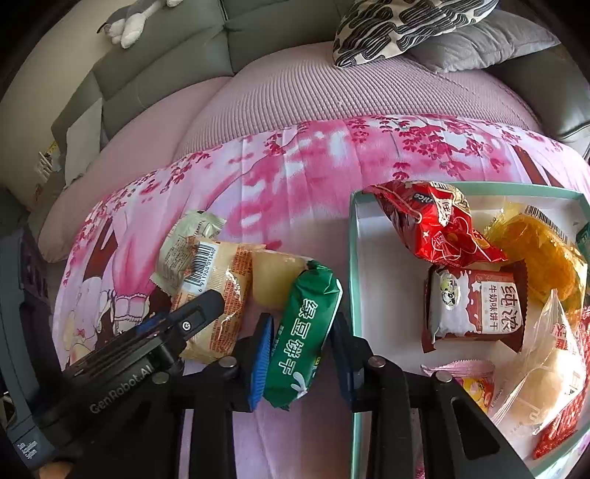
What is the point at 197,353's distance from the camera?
0.14 m

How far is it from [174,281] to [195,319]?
0.269 feet

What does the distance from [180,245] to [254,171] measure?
0.351 ft

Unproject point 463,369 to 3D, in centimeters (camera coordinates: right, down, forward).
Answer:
(8.4, 5.6, 8.3)

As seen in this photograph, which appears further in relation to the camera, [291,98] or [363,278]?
[291,98]

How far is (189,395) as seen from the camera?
0.06 metres

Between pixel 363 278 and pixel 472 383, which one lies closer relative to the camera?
pixel 472 383

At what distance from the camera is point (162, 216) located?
23.8 centimetres

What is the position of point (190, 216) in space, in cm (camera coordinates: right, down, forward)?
(-10.8, -4.4, 20.6)

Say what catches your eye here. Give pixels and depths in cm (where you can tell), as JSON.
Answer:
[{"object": "orange bag", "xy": [542, 251]}, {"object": "teal-rimmed tray", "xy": [351, 276], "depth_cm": 12.4}, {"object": "red packet", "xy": [431, 224], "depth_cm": 9.0}, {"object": "green biscuit packet", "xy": [305, 331], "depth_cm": 10.6}, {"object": "plush toy", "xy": [136, 18]}]

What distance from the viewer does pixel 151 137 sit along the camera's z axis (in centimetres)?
43.9

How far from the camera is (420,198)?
0.10 meters

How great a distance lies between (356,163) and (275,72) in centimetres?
34.9

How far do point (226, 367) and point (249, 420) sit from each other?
0.09 meters

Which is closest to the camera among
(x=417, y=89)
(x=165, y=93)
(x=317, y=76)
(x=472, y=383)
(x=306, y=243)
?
(x=472, y=383)

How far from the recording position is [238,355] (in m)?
0.09

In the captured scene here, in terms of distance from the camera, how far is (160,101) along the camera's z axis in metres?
0.60

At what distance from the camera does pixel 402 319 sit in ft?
0.43
